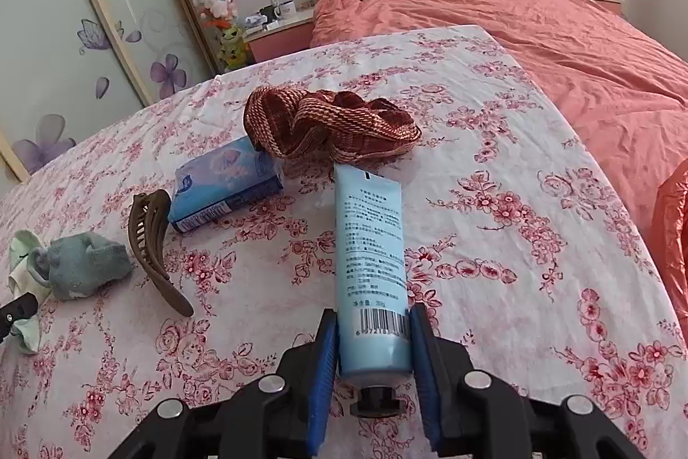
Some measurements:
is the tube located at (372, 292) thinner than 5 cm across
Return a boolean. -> True
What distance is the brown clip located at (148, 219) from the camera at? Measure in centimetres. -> Its depth is about 16.8 cm.
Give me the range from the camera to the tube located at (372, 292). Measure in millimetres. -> Its depth is about 113 mm.
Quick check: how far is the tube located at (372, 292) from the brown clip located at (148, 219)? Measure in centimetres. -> About 14.6 cm apart.
